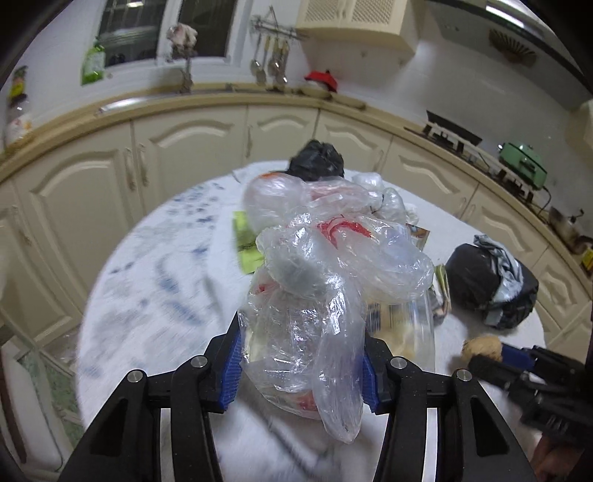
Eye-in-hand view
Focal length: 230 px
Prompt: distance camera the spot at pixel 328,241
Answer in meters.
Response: 0.116 m

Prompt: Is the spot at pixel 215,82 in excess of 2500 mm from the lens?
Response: no

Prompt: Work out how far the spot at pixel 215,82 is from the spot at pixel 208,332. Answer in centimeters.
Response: 141.8 cm

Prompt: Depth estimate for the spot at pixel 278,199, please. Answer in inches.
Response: 7.8 in

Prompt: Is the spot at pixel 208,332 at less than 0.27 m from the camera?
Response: yes

